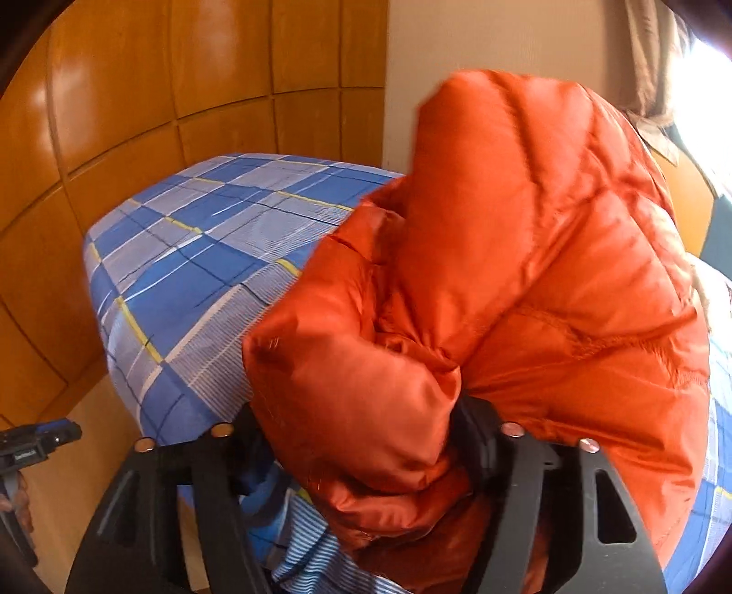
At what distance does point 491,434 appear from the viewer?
7.0 centimetres

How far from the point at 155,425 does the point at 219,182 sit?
1.803 ft

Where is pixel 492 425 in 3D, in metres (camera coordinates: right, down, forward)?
(0.038, 0.036, 0.073)

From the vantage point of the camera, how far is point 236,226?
0.379 meters

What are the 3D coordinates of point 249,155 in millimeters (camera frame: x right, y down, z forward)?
(-340, -439, 685)

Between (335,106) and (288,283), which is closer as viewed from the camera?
(288,283)

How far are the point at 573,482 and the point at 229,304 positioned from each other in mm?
291

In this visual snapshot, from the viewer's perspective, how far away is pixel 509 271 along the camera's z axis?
3.88 inches

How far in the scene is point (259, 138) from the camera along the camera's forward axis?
33.62 inches

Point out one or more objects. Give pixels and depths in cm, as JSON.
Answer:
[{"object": "blue checked sheet", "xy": [192, 256], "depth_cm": 33.1}, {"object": "orange puffer jacket", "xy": [526, 283], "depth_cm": 10.0}]

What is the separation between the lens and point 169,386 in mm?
200

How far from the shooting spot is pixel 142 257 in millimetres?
339

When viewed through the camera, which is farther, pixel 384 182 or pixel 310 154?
pixel 310 154

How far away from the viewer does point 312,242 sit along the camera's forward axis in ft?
1.111

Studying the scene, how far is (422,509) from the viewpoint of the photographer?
0.071m

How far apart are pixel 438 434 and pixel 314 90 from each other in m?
1.268

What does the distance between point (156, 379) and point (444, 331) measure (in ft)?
0.832

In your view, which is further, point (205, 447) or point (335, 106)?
point (335, 106)
